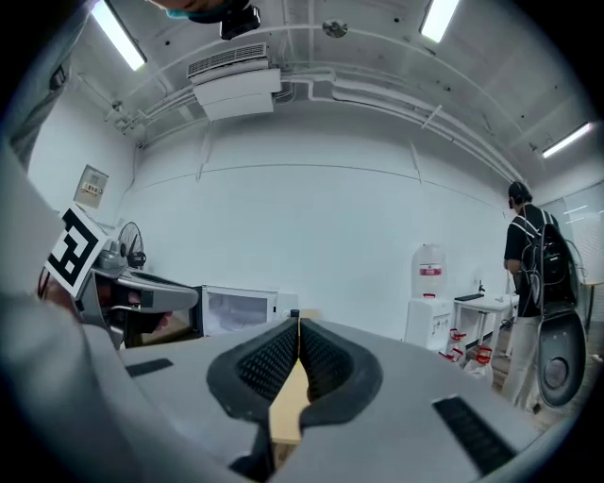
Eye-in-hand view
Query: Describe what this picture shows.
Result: A wide-angle view from a gripper with black fingers shows a white-walled room with a microwave, a fan, a water dispenser, and a person with a black backpack standing on the right.
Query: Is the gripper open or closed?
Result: It looks closed, with the fingertips together.
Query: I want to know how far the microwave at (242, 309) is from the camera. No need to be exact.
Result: Roughly 0.8 m
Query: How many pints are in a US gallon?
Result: 8 pints
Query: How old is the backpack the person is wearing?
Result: Can't tell from the photo.
